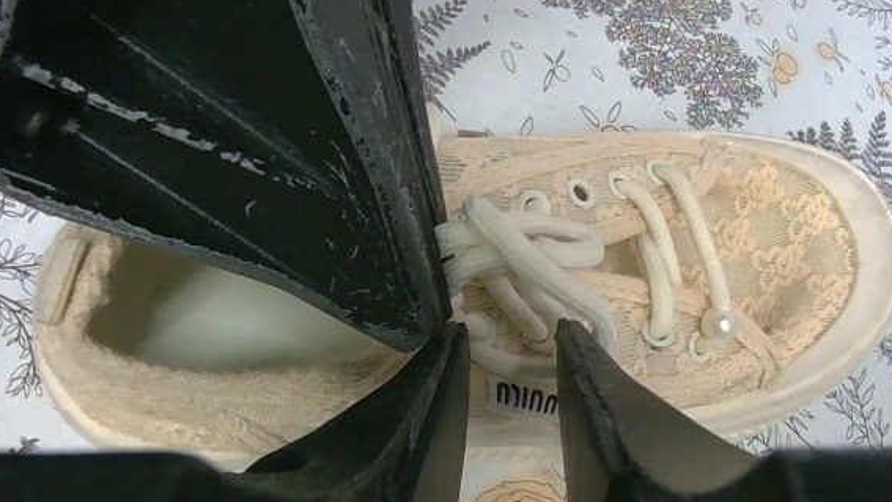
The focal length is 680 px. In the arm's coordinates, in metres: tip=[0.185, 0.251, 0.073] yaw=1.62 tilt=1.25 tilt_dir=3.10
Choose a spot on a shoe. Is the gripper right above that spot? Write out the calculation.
Shoe: pixel (710, 241)
Spot straight below the gripper: (503, 344)
Offset right in the image ≈ 0.058 m
Offset up in the image ≈ 0.030 m
Image right, in the arm's axes = (cos(yaw), sin(yaw)) = (cos(1.62), sin(1.62)) = (-0.049, 0.999)
Image up, in the arm's axes = (-sin(yaw), cos(yaw)) = (-0.999, -0.049)
Move = offset right * image right + offset up * image up = 0.058 * (-0.049, 0.999) + 0.030 * (-0.999, -0.049) = (-0.033, 0.056) m
Goal = tip + move = (0.185, 0.251) + (-0.033, 0.056) = (0.152, 0.307) m
Length of the move = sqrt((-0.033)^2 + 0.056^2) = 0.065 m
Lined up (within 0.02 m)? 0.065 >= 0.02, so no
